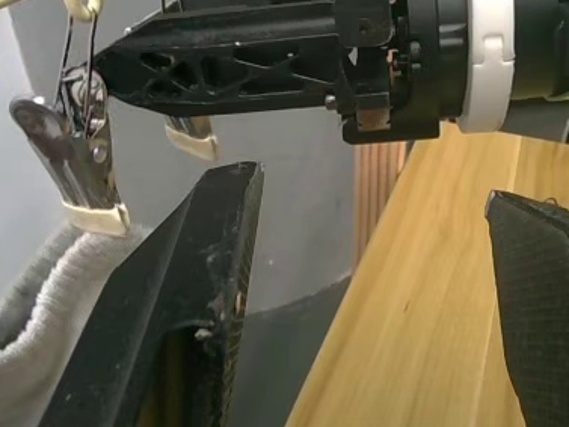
The estimated depth of the surface at (388, 228) from the camera is 48.1 centimeters.
Of the surface at (257, 166) and the surface at (144, 361), the camera is closer to the surface at (144, 361).
distance from the surface at (257, 166) to the surface at (228, 230) is roughly 1.8 centimeters
The surface at (252, 92) lies at roughly 15.5 centimeters from the camera.
From where the picture was taken, the surface at (467, 225) is about 48.1 centimeters away.
The depth of the surface at (228, 230) is 7.5 centimeters.
